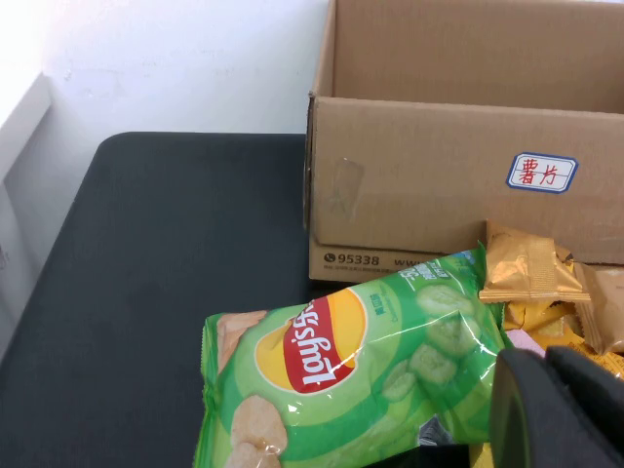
**Question:** From the camera's point of view, is pixel x=510, y=403 more than 170 millimetres away? (yes/no)
**Answer:** no

**Question:** Report the depth value at pixel x=549, y=397. In mm, please. Leave out the unit.
**Answer:** 90

**Question:** Which of pixel x=527, y=355 or pixel x=587, y=443 is the shorter distance from the camera?
**Answer:** pixel x=587, y=443

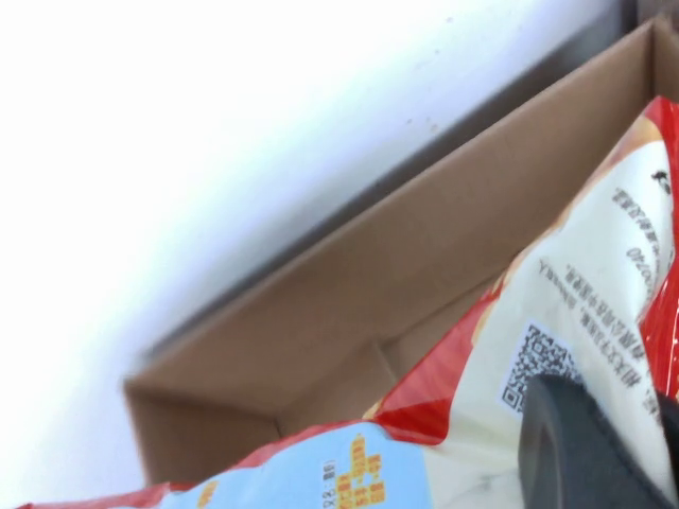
**Question:** From the camera's point of view, is pixel x=626, y=427 more than 42 millimetres away? (yes/no)
**Answer:** yes

**Question:** Report the depth value at pixel x=588, y=408. In mm, please. Leave out the unit.
**Answer:** 96

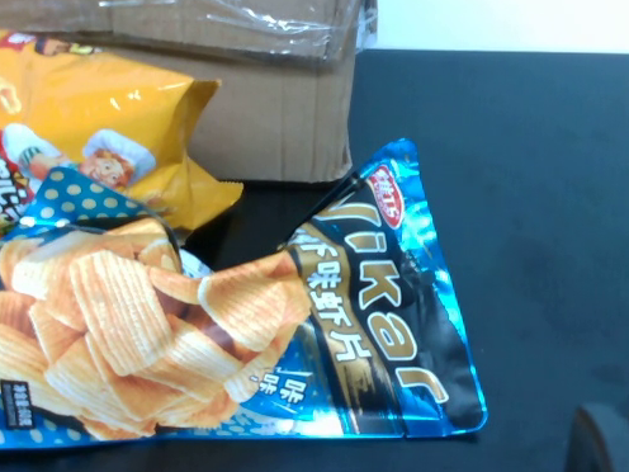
**Question:** From the camera's point of view, is the blue chip bag at x=218, y=314 more than 140 millimetres away? (yes/no)
**Answer:** yes

**Question:** Report the depth value at pixel x=310, y=4. In mm, please. Leave out the unit.
**Answer:** 369

